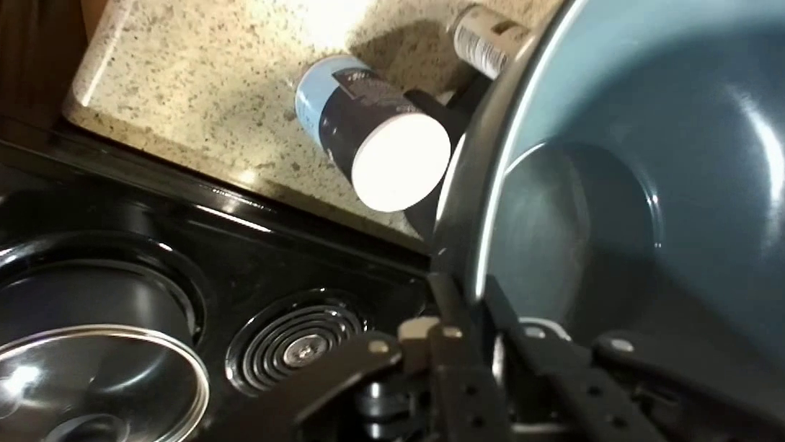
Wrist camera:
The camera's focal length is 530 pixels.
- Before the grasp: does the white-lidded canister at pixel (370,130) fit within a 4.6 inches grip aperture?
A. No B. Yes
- B. Yes
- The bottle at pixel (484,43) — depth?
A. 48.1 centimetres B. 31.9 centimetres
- A. 48.1 centimetres
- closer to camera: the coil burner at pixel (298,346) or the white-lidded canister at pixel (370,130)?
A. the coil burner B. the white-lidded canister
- B. the white-lidded canister
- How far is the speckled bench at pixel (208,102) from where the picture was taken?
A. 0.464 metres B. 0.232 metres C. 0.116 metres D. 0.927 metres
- A. 0.464 metres
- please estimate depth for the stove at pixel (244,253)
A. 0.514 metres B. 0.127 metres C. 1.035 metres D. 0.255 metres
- A. 0.514 metres
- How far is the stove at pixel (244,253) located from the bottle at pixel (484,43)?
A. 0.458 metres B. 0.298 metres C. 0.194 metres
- B. 0.298 metres
